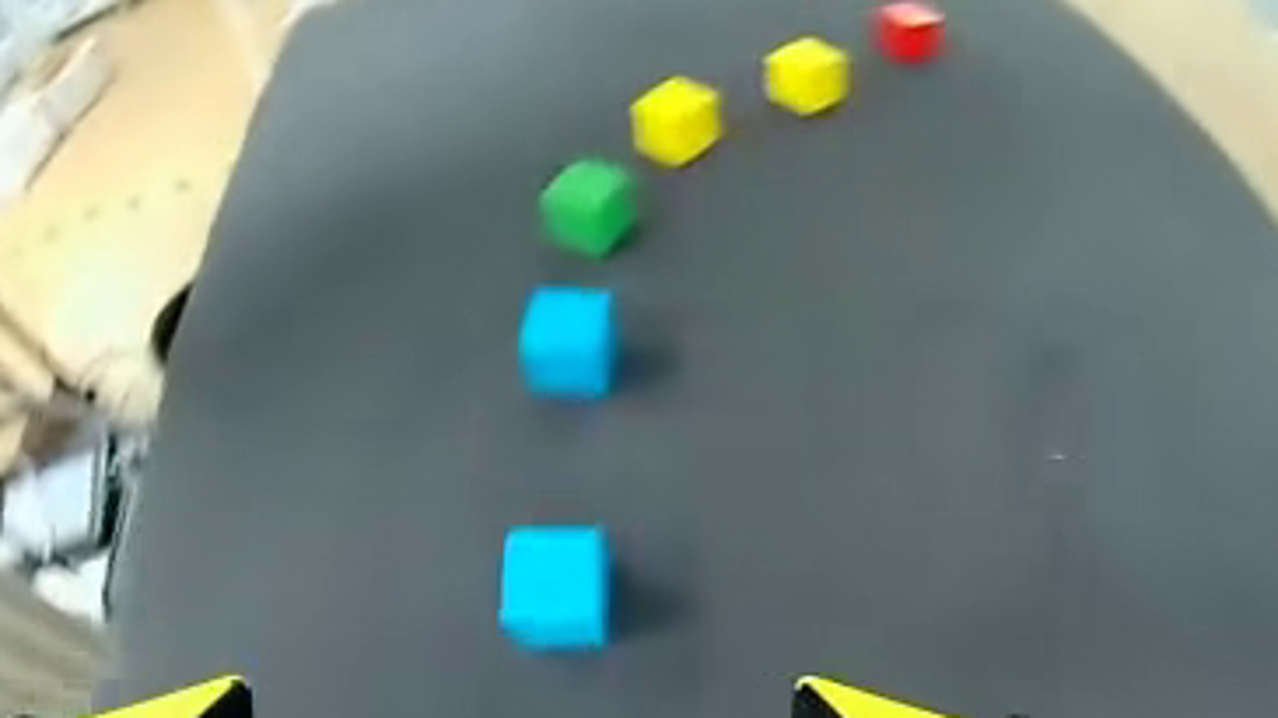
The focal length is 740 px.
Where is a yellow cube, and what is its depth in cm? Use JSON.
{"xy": [677, 120], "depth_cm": 34.8}
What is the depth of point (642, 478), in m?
0.27
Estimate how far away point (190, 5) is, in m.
2.88
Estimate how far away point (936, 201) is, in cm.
32.5
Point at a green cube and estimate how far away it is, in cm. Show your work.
Position in the image: (589, 201)
Edges: (556, 241), (626, 172)
Size in pixels = √((626 − 556)² + (241 − 172)²) = 98 px
Actual size ≈ 4.6 cm
Distance = focal length × actual size ÷ size in pixels = 740 × 4.6 ÷ 98 = 34.7 cm
